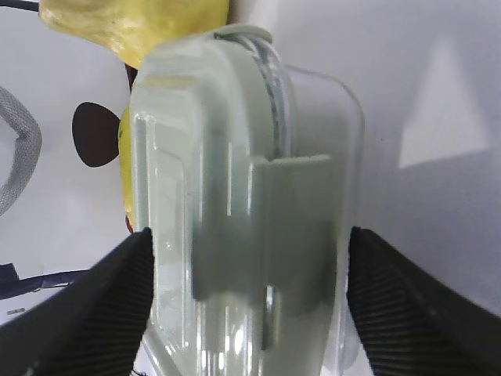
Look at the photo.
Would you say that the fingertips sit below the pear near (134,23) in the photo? Yes.
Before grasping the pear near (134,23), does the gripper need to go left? Yes.
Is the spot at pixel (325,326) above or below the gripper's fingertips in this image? Below.
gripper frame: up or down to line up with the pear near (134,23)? Up.
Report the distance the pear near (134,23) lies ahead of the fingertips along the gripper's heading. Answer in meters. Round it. 0.09m.
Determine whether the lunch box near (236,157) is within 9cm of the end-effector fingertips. Yes.
